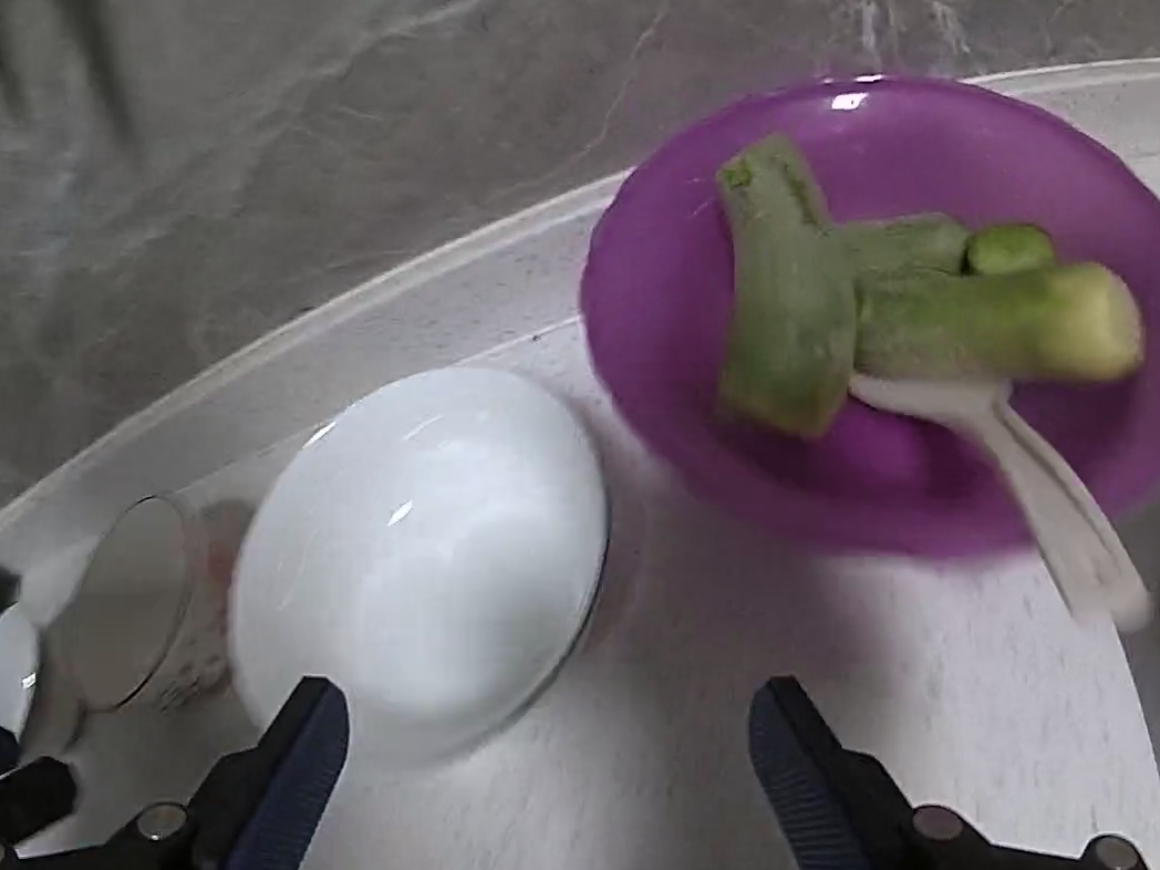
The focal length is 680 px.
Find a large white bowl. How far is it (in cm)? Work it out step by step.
Position in the image: (421, 549)
Edges: (358, 754), (484, 369)
Apparent size = sqrt((484 - 358)**2 + (754 - 369)**2) = 405 px
Actual size ~ 15.7 cm
Distance from the camera = focal length * actual size / apparent size = 680 * 15.7 / 405 = 26.4 cm
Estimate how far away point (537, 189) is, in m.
0.25
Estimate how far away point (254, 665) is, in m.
0.25
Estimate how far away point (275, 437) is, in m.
0.34
